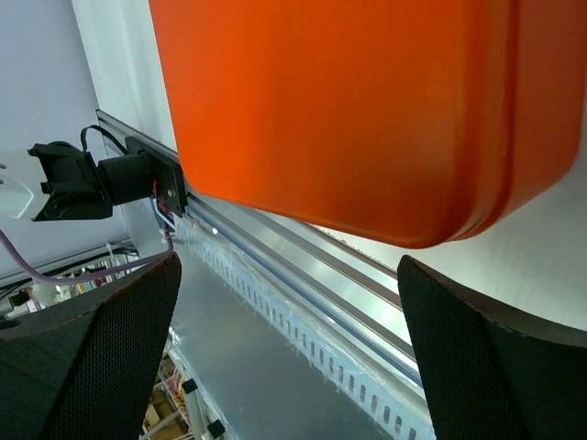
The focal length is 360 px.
Q1. Is it the case that the point at (195, 266) is closer to the camera than the point at (524, 346)? Yes or no?
A1. no

Q2. how far away is the point at (545, 79) from the camera in this shot
A2. around 92 millimeters

Q3. How far back from the lens is the point at (248, 394)?
A3. around 486 millimeters

Q4. Is it the case that the point at (391, 354) is closer to the camera than the point at (495, 412)? Yes or no?
A4. no

Q5. Kindly provide the distance between the point at (248, 394) and the point at (129, 394).
A5. around 425 millimeters

Q6. Along the viewing direction, how far away is the point at (129, 394)?
A6. around 105 millimeters

